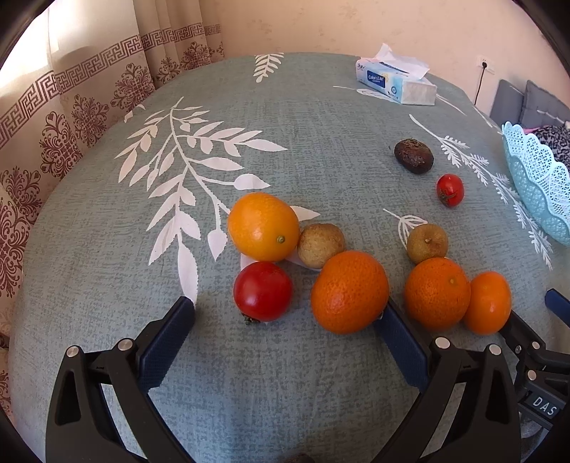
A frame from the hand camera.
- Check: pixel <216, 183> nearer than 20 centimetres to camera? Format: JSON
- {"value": true}
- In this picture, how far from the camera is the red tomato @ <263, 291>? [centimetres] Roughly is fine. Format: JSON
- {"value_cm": 10}
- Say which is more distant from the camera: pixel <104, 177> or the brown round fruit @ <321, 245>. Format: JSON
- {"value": "pixel <104, 177>"}
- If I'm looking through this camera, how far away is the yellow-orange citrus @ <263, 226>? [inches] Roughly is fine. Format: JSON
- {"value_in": 4}
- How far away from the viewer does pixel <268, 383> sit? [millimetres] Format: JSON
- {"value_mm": 88}
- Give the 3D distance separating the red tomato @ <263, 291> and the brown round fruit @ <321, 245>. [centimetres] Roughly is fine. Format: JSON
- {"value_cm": 4}
